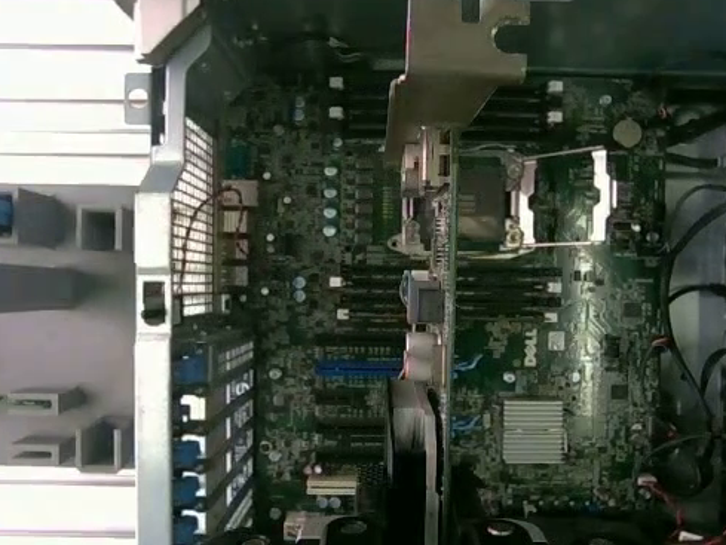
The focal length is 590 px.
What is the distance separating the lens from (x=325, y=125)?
41.5cm

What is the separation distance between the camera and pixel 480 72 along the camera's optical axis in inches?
4.42

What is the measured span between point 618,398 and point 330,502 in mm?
216

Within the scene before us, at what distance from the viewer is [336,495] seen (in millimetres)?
403

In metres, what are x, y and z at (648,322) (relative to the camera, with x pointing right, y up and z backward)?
(0.201, -0.036, -0.401)

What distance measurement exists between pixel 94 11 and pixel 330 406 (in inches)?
13.23

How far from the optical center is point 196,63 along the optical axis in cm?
29.0

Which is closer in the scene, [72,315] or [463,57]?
[463,57]

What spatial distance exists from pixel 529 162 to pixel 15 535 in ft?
1.52

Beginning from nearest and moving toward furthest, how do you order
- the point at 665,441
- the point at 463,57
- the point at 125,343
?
the point at 463,57, the point at 665,441, the point at 125,343

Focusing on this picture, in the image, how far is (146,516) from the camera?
26.2cm

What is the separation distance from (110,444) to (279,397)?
0.405 ft

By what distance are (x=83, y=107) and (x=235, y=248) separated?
16.5 centimetres

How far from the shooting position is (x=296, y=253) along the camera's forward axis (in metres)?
0.41

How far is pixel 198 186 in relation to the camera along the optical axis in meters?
0.35

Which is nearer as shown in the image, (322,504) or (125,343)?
(322,504)

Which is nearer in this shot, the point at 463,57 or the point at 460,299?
the point at 463,57

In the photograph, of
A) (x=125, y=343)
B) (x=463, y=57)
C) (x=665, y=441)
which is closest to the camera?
(x=463, y=57)

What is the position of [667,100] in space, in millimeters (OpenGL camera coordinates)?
(219, 124, -415)

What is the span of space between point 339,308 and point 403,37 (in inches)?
7.01

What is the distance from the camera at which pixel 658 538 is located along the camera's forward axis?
381 mm

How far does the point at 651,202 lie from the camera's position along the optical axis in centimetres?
40.3

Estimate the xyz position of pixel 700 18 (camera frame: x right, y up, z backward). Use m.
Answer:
(0.182, 0.137, -0.313)
